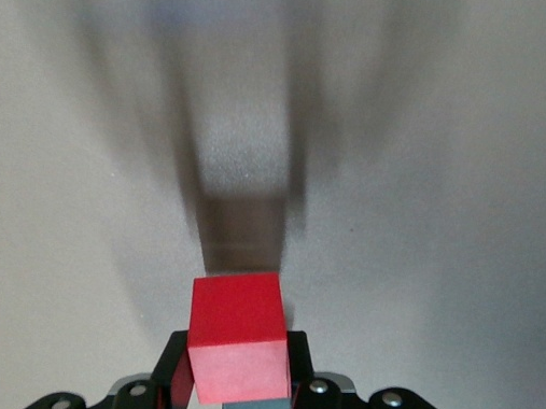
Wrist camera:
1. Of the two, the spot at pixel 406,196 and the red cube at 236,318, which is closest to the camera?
The closer one is the red cube at 236,318.
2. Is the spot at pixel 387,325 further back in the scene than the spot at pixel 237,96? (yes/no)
Yes
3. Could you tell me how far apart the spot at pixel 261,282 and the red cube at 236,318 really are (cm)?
They're about 1.9 cm apart.
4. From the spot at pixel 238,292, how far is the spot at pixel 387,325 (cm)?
Around 10.4 cm, point to point.
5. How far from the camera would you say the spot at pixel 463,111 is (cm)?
15.7 cm from the camera.
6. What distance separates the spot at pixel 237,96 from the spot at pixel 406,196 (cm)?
I'd say 8.3 cm.
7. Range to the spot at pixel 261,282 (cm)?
Roughly 16.4 cm.
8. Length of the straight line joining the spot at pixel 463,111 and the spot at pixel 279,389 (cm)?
Straight line: 12.4 cm.
